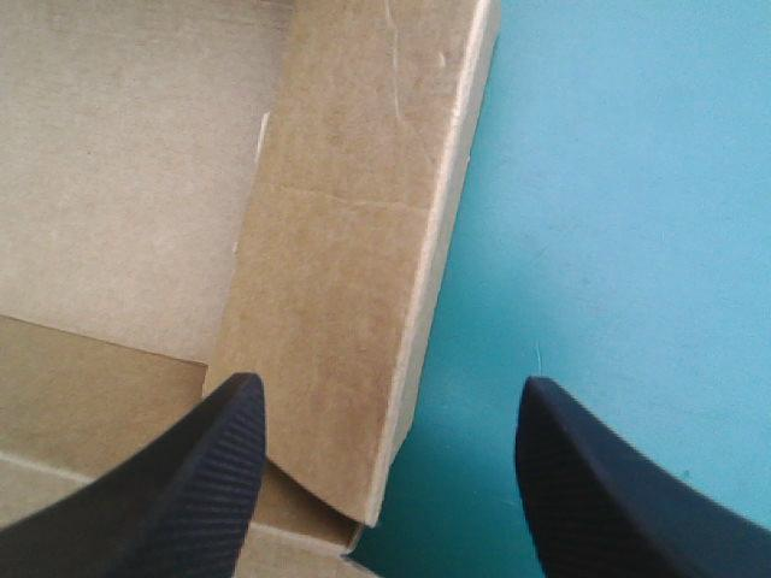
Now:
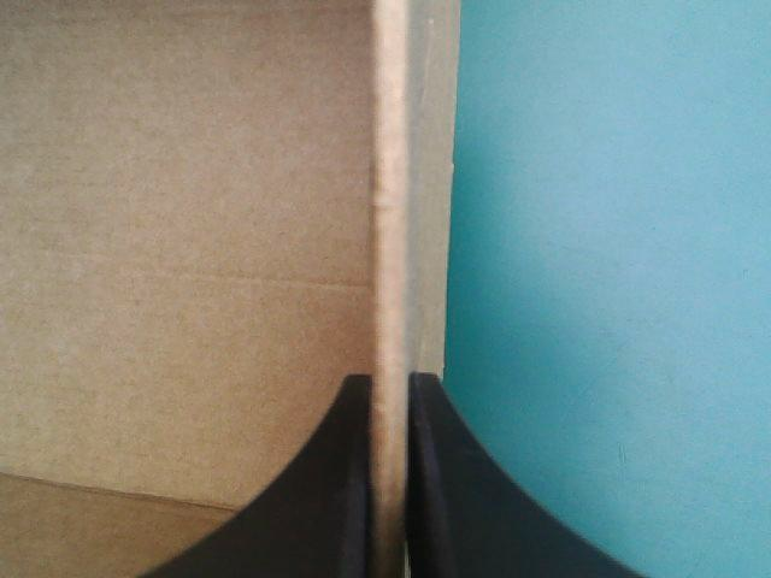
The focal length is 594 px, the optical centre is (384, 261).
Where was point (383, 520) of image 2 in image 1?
moved
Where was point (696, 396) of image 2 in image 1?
[601, 298]
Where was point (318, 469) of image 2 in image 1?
on the gripper
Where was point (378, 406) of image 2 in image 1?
moved
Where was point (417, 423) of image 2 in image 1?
on the gripper
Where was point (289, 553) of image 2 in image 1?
on the gripper
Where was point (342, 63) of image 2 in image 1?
out of view
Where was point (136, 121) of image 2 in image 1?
out of view
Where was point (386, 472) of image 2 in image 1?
moved
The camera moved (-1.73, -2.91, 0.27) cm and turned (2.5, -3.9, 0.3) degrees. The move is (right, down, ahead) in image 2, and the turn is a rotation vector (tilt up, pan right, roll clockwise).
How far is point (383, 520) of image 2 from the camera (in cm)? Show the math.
In image 1: it moved, so can't triangulate
Estimated depth: about 9.4 cm
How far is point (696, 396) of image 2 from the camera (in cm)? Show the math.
In image 1: (601, 298)
Lens distortion: small
Without the rotation = (601, 298) rotated by (-2.5, 3.9, -0.3) degrees = (649, 324)
Parallax in y = 324 - 396 = -72 px
Pixels from centre = 324 - 261 = 63 px
Depth = (focal length * move down - pixels from centre * move ahead) / parallax = (594 * (-2.91) - 63 * 0.27) / (-72) = (-1728.54 - 17.01) / (-72) = -1745.55 / (-72) = 24.2 cm
